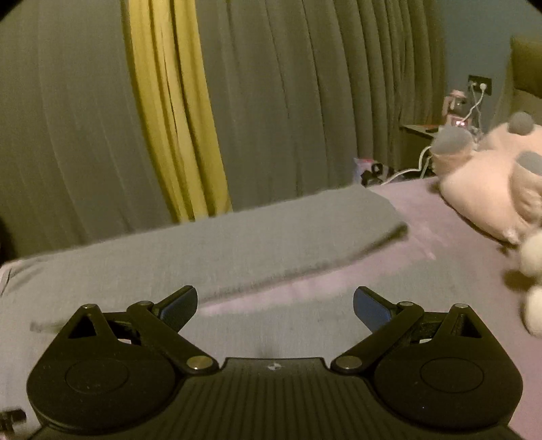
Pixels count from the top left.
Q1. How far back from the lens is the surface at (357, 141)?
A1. 121.5 cm.

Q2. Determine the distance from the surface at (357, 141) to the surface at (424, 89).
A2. 57.2 cm.

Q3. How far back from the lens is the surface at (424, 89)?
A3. 110.9 cm.

